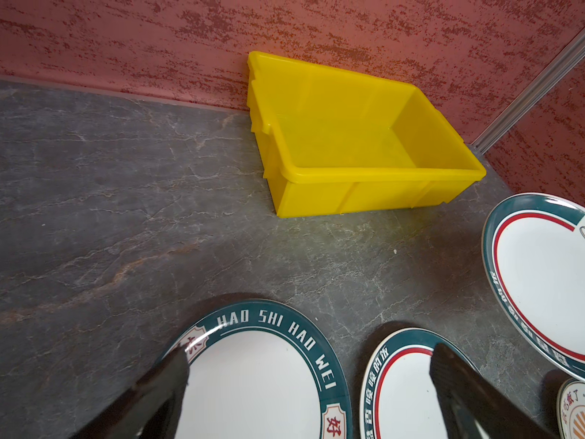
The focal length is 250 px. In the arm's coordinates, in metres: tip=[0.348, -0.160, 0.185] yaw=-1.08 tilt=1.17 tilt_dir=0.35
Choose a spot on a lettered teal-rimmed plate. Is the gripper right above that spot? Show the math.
Lettered teal-rimmed plate: at (257, 379)
Going straight down, the gripper lands at: (248, 399)
Offset right in the picture ≈ 0.006 m
Offset up in the picture ≈ 0.015 m
Picture right, in the arm's axes = (cos(yaw), sin(yaw)) = (cos(-1.08), sin(-1.08)) = (0.471, -0.882)
Picture up, in the arm's axes = (-sin(yaw), cos(yaw)) = (0.882, 0.471)
Move = offset right * picture right + offset up * picture up = 0.006 * (0.471, -0.882) + 0.015 * (0.882, 0.471) = (0.016, 0.002) m
New position = tip + move = (0.348, -0.160) + (0.016, 0.002) = (0.364, -0.158) m
Length of the move = sqrt(0.016^2 + 0.002^2) = 0.016 m
Lined up (within 0.02 m)? 0.016 < 0.02, so yes
